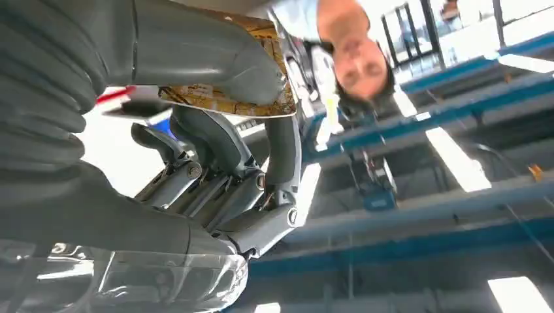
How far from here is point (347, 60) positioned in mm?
802

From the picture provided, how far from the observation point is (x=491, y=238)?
71.20 inches

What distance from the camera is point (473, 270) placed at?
1.743 meters

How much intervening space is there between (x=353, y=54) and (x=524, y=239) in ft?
5.926

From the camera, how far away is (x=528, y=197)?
1.811m

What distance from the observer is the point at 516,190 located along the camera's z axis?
1802 mm

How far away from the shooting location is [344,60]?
81.0cm

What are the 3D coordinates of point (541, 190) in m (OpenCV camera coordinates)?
(1.664, 0.204, 1.765)

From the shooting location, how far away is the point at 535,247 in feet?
5.498

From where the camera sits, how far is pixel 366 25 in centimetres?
83.8

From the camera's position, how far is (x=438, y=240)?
195.5 cm

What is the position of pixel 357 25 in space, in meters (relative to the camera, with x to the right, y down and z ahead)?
(0.237, -0.397, 0.835)

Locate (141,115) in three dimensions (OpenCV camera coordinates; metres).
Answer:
(-0.628, -0.199, 1.305)
